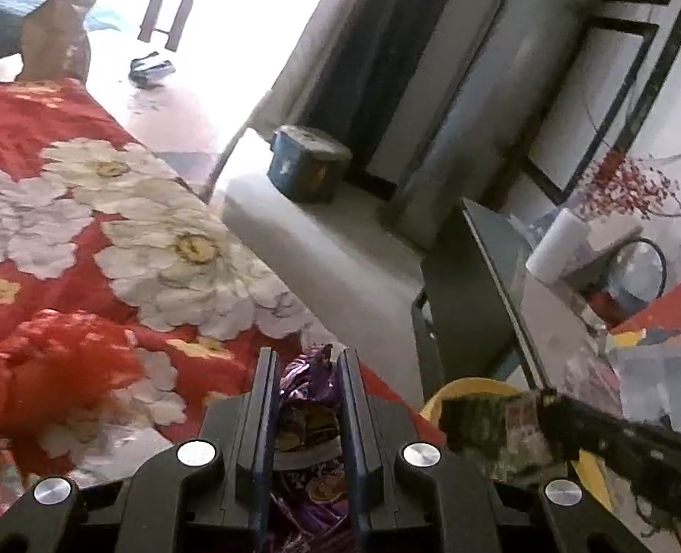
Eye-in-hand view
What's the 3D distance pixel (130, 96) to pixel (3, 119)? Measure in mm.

675 millimeters.

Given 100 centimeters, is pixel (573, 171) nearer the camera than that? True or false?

False.

